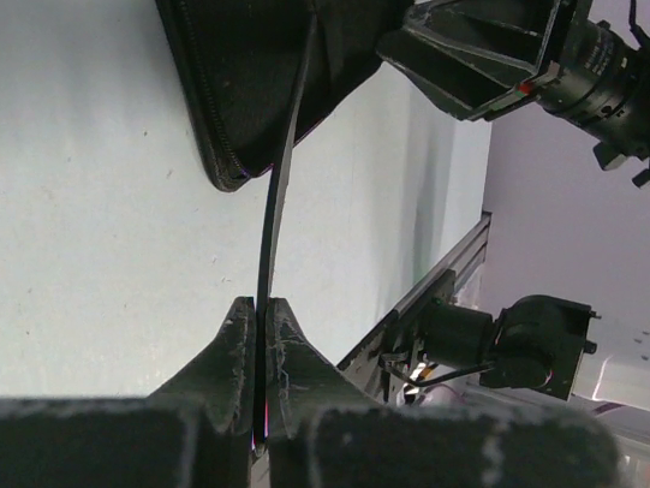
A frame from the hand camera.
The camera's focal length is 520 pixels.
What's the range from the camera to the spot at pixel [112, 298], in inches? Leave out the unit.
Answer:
7.2
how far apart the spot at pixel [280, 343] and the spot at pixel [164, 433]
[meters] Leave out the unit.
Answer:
0.072
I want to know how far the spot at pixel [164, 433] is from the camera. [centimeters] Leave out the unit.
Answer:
3.2
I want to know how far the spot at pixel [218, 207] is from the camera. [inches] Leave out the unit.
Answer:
9.0
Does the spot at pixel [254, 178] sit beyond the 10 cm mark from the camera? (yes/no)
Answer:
Yes.
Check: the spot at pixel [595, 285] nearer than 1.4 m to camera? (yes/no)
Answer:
Yes.
